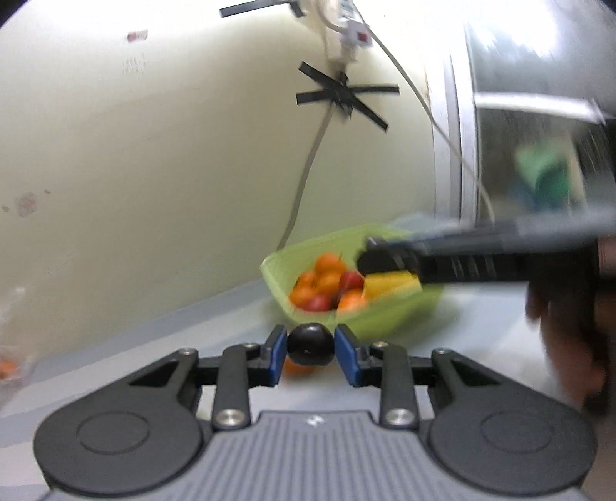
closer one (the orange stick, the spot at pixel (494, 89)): Orange stick not found.
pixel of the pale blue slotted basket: No pale blue slotted basket in this image.
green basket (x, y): (283, 270)
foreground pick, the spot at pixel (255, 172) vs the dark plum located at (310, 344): The dark plum located at (310, 344).
